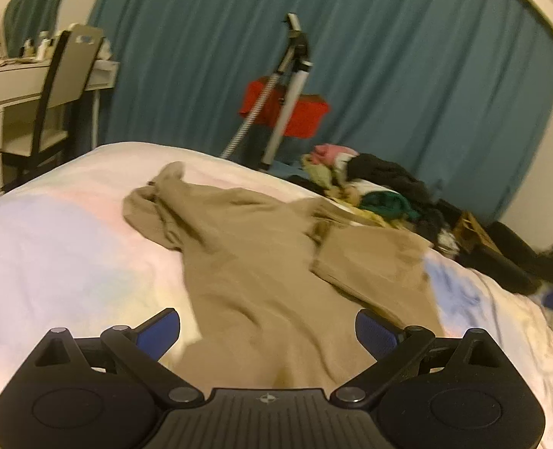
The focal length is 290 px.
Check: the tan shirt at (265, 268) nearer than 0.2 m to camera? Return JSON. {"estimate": false}
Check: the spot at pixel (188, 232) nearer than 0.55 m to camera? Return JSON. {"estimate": true}
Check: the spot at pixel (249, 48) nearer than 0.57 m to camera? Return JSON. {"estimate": false}
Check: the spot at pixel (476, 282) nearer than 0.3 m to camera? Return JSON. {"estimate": false}
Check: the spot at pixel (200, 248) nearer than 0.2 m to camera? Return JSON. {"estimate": false}
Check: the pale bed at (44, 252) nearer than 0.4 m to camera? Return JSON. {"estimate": true}
